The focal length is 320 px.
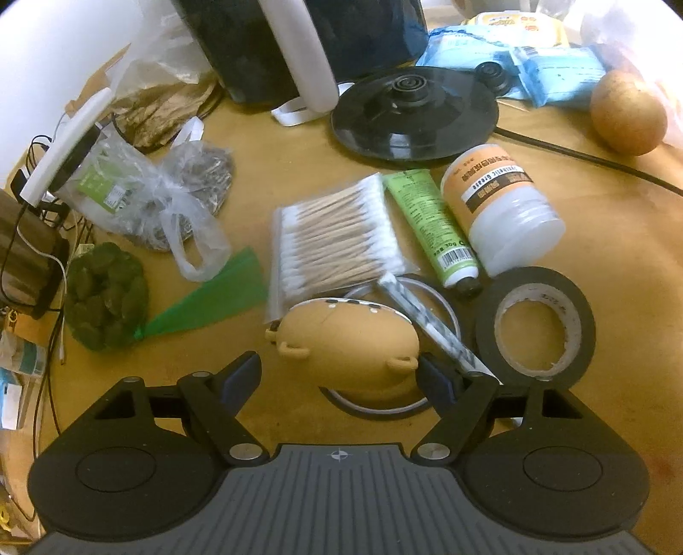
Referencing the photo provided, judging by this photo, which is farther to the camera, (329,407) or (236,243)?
(236,243)

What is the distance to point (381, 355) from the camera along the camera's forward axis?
123mm

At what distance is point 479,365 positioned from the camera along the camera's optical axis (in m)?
0.142

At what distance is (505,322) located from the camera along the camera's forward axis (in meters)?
0.151

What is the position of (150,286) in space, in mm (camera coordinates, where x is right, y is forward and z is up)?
(-166, 235, -4)

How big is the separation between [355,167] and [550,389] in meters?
0.196

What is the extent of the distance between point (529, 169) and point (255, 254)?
209mm

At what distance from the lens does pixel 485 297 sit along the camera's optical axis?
151 millimetres

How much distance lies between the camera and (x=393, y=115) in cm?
20.7

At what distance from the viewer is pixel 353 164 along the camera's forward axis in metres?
0.225

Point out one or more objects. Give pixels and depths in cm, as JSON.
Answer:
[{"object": "black tape roll", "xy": [536, 322], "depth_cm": 14.7}, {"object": "rounded tan toy", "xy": [347, 342], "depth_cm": 12.6}]

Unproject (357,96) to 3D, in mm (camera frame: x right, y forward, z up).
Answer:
(12, 223, 151)

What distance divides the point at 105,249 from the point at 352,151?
0.224 metres

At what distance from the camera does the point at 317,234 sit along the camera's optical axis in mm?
192

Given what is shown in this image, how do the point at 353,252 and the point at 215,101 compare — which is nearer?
the point at 353,252

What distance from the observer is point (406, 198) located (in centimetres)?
18.9

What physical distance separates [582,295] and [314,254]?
0.159m
